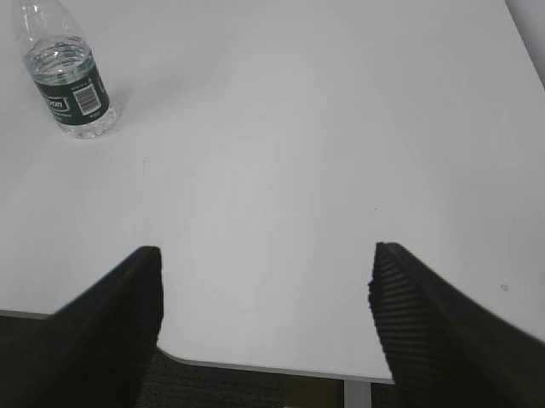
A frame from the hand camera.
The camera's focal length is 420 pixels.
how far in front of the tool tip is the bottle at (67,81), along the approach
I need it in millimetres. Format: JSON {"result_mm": 289}
